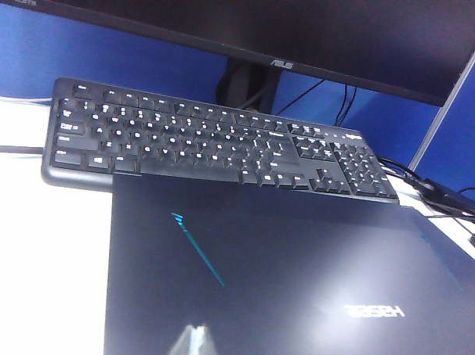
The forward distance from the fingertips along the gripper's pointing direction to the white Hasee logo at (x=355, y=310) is 11.1 centimetres.
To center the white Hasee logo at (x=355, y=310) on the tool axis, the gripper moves 9.4 centimetres right and 11.4 centimetres down.
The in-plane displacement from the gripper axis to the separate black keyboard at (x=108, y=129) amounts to 12.1 centimetres left and 4.6 centimetres down.
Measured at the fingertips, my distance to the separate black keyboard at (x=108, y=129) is 31.6 centimetres.
